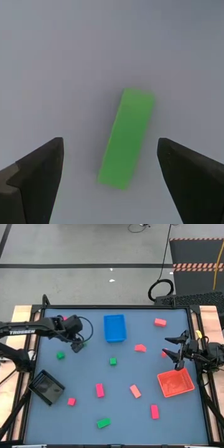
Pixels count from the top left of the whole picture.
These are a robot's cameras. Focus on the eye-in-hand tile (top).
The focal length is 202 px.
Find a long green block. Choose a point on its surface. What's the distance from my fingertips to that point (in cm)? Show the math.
Where the fingertips would meet: at (111, 149), depth ≈ 11.0 cm
Long green block: at (127, 137), depth ≈ 15.1 cm
Forward = object depth - fingertip depth = 15.1 - 11.0 = 4.1 cm
Right of the fingertips ≈ 1.5 cm
Down from the fingertips ≈ -0.2 cm
Total distance = √(forward² + right² + down²) = √(4.1² + 1.5² + (-0.2)²) = 4.4 cm
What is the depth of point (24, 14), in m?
0.17
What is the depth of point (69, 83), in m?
0.17
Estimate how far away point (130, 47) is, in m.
0.17
